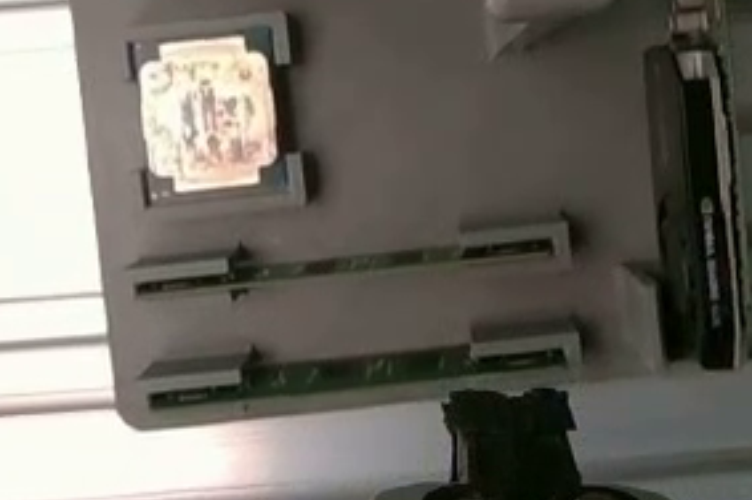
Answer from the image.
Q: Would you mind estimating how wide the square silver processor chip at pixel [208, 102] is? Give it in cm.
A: 4.4
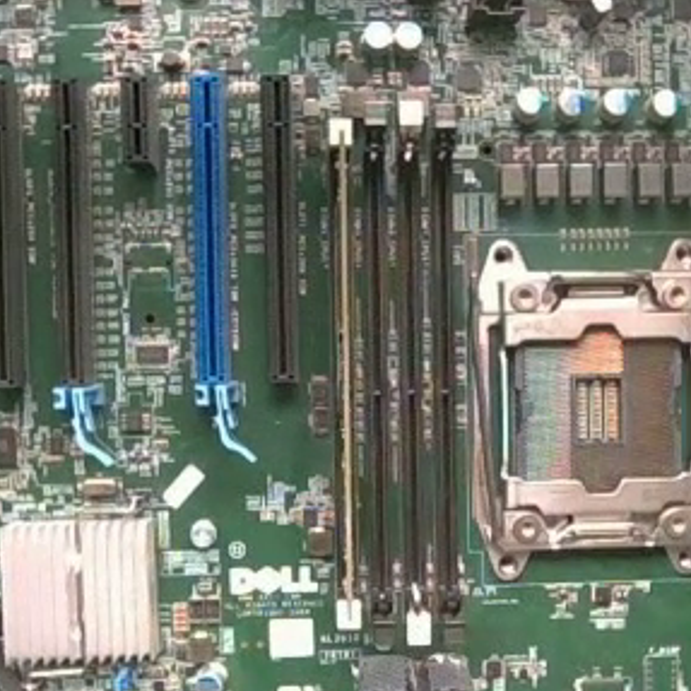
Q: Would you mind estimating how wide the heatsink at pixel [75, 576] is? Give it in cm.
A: 4.5
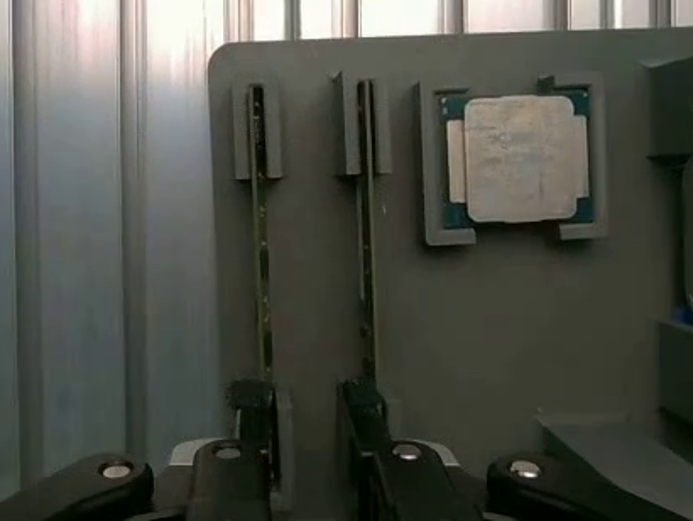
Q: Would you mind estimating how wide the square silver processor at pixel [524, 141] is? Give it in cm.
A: 4.8
